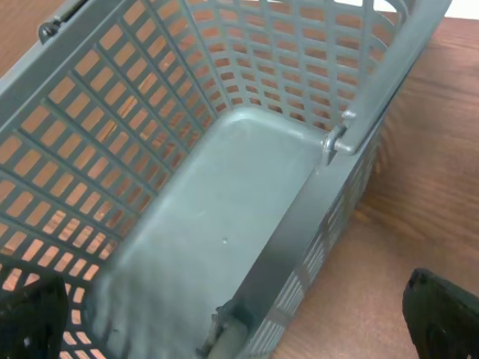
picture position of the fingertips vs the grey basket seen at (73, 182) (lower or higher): lower
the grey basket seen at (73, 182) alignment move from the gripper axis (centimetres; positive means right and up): -17.2, -11.5
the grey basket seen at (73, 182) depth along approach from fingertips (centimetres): 26.2
